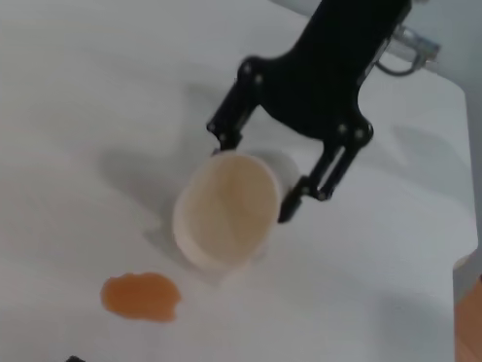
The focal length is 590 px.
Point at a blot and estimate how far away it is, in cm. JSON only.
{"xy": [139, 295], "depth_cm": 34.9}
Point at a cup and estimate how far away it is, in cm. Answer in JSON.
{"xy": [226, 210], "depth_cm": 38.8}
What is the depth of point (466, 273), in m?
0.96
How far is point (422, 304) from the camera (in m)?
0.43
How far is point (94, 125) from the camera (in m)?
0.47
